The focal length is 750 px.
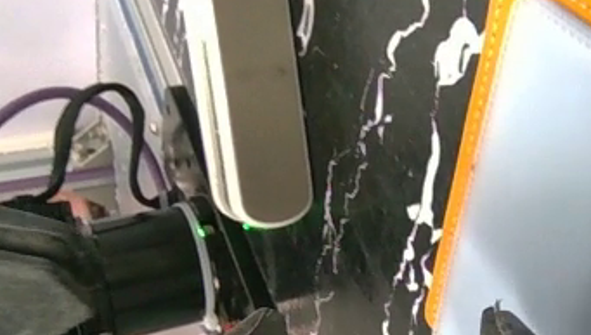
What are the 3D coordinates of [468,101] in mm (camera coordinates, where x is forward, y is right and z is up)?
(175, 41, 16)

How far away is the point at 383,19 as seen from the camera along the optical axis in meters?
0.21

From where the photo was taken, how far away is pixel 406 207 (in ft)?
0.70

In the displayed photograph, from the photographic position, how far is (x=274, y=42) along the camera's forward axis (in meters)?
0.27

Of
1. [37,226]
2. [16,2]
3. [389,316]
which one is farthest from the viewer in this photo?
[16,2]

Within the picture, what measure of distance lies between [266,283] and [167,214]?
2.82 inches

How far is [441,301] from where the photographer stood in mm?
186

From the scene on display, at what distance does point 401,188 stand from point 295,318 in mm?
122

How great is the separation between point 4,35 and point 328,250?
45.9 centimetres

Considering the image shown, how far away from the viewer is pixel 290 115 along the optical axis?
0.27 metres

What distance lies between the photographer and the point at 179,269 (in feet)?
1.24

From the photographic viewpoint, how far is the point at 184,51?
0.41 meters

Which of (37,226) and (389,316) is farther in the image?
(389,316)

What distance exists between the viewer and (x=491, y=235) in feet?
0.52

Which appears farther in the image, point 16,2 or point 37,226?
point 16,2

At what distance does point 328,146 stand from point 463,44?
0.294 feet

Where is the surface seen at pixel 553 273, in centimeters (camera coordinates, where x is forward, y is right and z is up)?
(14.1, 5.1, -2.1)

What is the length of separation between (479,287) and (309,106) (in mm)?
117

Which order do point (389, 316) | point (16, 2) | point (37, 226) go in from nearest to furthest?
point (37, 226)
point (389, 316)
point (16, 2)

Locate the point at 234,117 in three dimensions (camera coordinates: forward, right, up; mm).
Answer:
(262, -19, 16)

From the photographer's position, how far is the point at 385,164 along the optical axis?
0.22m
